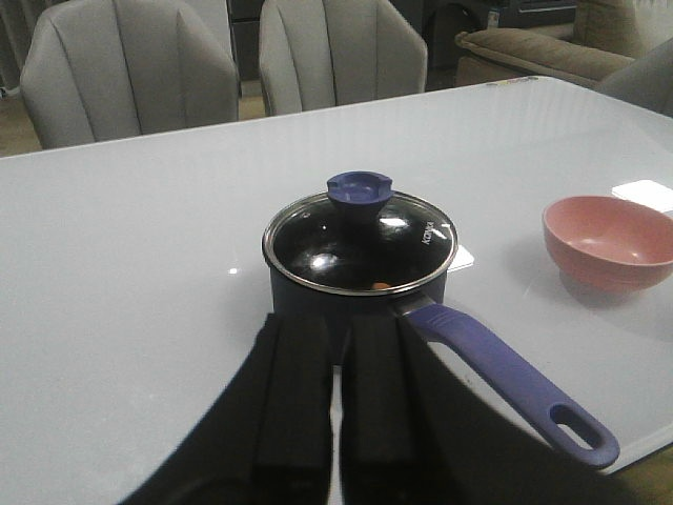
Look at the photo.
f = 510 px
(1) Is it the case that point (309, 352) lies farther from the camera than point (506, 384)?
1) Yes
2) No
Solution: 2
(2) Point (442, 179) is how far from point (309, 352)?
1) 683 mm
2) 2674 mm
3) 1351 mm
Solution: 1
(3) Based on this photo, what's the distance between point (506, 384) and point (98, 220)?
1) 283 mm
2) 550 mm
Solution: 2
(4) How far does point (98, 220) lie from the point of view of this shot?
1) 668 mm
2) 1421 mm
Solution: 1
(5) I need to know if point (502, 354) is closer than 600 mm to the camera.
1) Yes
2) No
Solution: 1
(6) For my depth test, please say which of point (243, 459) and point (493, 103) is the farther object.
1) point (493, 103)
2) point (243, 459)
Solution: 1
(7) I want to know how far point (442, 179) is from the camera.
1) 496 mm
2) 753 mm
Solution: 2
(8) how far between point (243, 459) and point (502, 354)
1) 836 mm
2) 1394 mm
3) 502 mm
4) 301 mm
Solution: 4
